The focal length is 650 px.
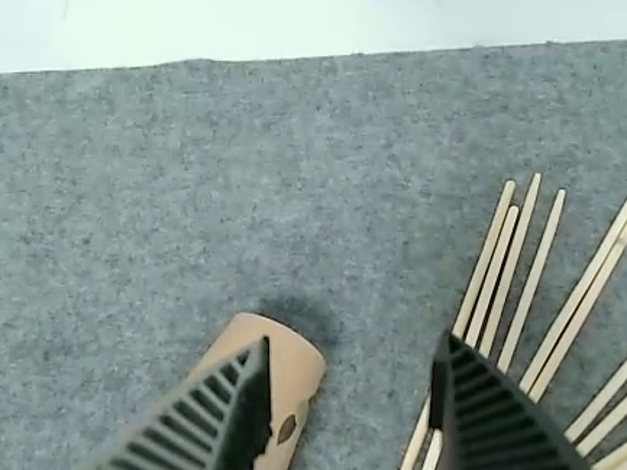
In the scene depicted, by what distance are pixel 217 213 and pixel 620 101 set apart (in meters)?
0.252

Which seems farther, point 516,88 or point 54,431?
point 516,88

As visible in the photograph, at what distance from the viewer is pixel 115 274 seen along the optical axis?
37.4cm

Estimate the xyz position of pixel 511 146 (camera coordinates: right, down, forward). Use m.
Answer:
(0.119, -0.053, 0.390)

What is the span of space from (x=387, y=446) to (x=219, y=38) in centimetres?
26.9

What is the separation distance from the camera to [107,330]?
36.0 centimetres

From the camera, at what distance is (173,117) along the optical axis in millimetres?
413

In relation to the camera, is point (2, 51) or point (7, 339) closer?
point (7, 339)

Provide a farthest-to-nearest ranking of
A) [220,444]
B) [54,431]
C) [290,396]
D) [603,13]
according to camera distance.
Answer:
[603,13]
[54,431]
[290,396]
[220,444]

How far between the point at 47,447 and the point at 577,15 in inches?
15.37

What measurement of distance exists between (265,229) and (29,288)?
13.7cm

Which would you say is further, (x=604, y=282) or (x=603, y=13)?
(x=603, y=13)

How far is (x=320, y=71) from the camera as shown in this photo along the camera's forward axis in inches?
16.56

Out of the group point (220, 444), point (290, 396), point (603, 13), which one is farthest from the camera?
point (603, 13)

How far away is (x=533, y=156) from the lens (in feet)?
1.266

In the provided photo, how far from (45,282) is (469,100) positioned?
27.4 centimetres

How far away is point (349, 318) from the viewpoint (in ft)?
1.159

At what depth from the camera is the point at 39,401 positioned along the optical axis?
1.139ft

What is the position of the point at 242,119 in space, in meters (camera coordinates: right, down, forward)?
(-0.044, -0.072, 0.410)

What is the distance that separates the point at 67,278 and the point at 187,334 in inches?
3.12

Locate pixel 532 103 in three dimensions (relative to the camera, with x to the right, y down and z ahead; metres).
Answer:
(0.134, -0.081, 0.401)

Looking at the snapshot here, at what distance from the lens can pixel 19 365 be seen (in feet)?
1.167

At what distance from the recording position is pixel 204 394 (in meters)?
0.107
